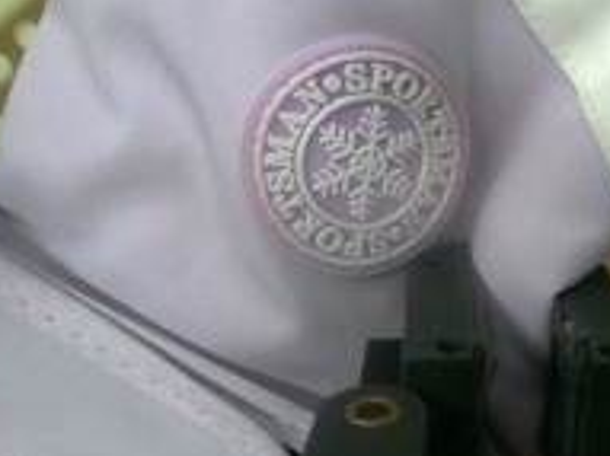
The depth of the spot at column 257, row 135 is 0.092 m.
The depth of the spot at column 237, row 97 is 0.092 m.
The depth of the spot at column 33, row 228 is 0.102 m.
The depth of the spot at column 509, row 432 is 0.090 m.
